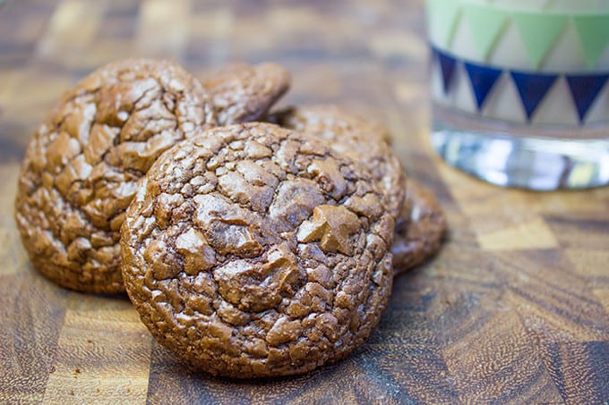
How wide does the hand have to open to take the round cookie at [258, 251]? No need to be exact.
7 centimeters
Estimate how far from the lens the round cookie at [258, 251] is. No need to be exact.
28 centimeters
